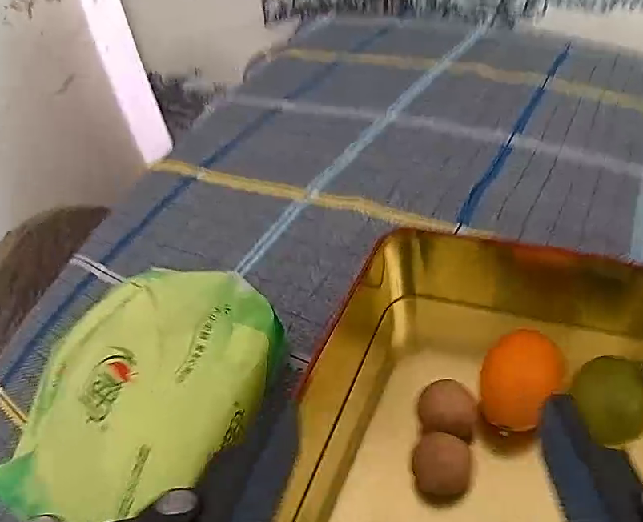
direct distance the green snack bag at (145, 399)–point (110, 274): 0.16 m
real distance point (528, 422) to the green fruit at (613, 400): 0.03 m
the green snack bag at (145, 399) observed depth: 0.17 m
